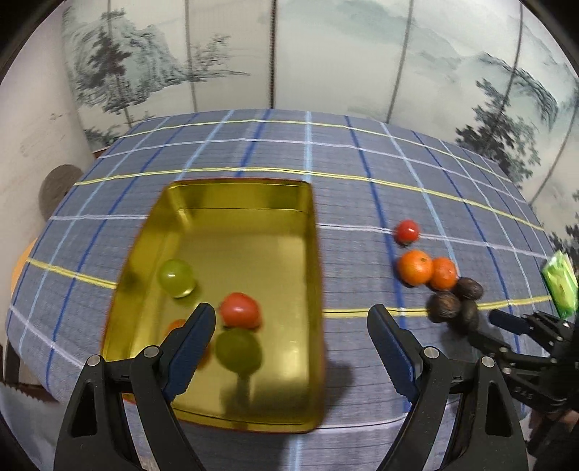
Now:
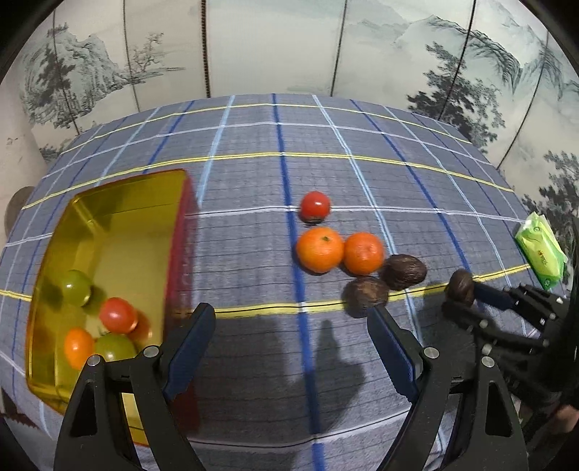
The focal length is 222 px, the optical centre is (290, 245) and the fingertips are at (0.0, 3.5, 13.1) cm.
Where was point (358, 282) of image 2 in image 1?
[439, 295]
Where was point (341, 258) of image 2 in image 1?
[431, 275]
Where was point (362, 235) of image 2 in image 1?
[443, 259]
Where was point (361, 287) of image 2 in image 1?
[442, 299]
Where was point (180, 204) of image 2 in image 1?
[309, 213]
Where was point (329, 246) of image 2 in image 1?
[425, 265]
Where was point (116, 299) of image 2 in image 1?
[239, 295]
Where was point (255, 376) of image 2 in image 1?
[370, 365]
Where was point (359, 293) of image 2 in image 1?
[440, 303]
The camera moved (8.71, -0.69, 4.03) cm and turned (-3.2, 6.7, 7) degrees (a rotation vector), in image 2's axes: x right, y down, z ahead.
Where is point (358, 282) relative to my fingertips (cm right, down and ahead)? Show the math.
Same point in image 1: (439, 295)
Lens distortion: too large to triangulate
Depth ≈ 17.4 cm
Right of the camera ≈ 5.6 cm
Down from the camera ≈ 3.0 cm
From the fingertips = (right, down, depth) - fingertips = (5.6, 3.0, 17.4) - (0.0, 3.5, 13.1) = (5.6, -0.5, 4.3) cm
Between the fingers? no
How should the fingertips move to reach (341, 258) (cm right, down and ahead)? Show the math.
Same point in image 1: (431, 275)
Lens distortion: too large to triangulate
Depth ≈ 18.2 cm
Right of the camera = (x - centre x) · depth / focal length = (341 - 290) · 18.2 / 222 = 4.2 cm
Down from the camera = (y - centre y) · depth / focal length = (258 - 245) · 18.2 / 222 = 1.1 cm
From the fingertips = (right, down, depth) - fingertips = (4.2, 1.1, 18.2) - (0.0, 3.5, 13.1) = (4.2, -2.4, 5.1) cm
Between the fingers? no
